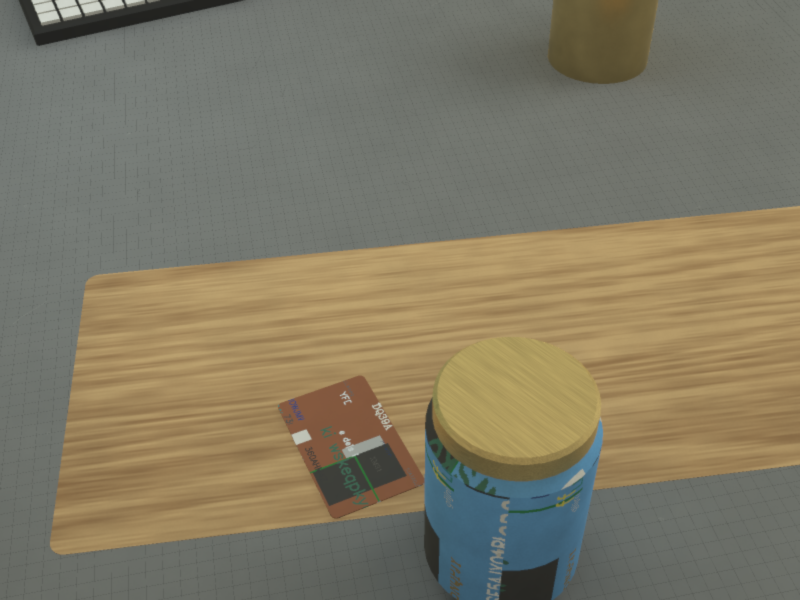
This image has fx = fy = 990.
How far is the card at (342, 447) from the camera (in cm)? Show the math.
Real span ≈ 5.4 cm
Edge pixels: (307, 465), (392, 424)
Apparent span = √((392 − 307)² + (465 − 424)²) = 94 px
Distance = focal length × real span / apparent span = 990 × 5.4 / 94 = 56.9 cm
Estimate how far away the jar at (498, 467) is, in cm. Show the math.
Real span ≈ 7.3 cm
Edge pixels: (425, 467), (596, 469)
Apparent span = √((596 − 425)² + (469 − 467)²) = 171 px
Distance = focal length × real span / apparent span = 990 × 7.3 / 171 = 42.3 cm
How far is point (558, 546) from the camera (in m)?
0.44
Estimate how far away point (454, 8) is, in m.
0.91
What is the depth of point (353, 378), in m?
0.58
